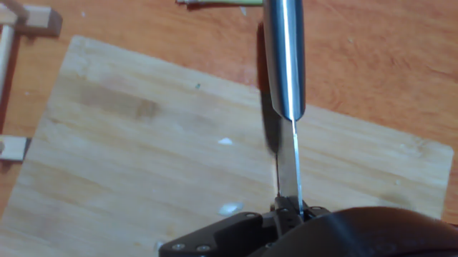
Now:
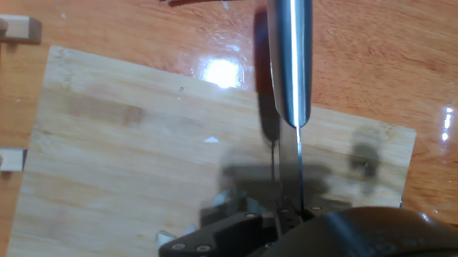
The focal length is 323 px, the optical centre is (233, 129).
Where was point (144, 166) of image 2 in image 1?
[151, 165]
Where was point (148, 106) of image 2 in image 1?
[161, 101]
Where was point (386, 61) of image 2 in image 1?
[411, 72]
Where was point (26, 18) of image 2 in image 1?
[48, 9]
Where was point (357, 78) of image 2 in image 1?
[380, 88]
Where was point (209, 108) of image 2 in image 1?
[224, 108]
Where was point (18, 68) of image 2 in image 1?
[34, 60]
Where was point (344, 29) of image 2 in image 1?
[366, 39]
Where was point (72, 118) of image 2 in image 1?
[81, 110]
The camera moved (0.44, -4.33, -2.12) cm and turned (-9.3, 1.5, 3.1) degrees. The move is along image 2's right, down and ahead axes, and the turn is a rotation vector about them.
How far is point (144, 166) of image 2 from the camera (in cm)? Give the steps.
Same point in image 1: (151, 165)
Lens distortion: small
Without the rotation = (151, 165) rotated by (9.3, -1.5, -3.1) degrees = (143, 117)
Shift in y = 117 - 166 = -49 px
Pixels from centre = 117 - 129 = -12 px
Depth = (focal length × move down - pixels from centre × move ahead) / shift = (323 × (-4.33) - (-12) × (-2.12)) / (-49) = (-1398.59 - 25.44) / (-49) = -1424.03 / (-49) = 29.1 cm
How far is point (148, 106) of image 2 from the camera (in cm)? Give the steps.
Same point in image 1: (161, 101)
Lens distortion: small
Without the rotation = (161, 101) rotated by (9.3, -1.5, -3.1) degrees = (147, 51)
Shift in y = 51 - 106 = -55 px
Pixels from centre = 51 - 129 = -78 px
Depth = (focal length × move down - pixels from centre × move ahead) / shift = (323 × (-4.33) - (-78) × (-2.12)) / (-55) = (-1398.59 - 165.36) / (-55) = -1563.95 / (-55) = 28.4 cm
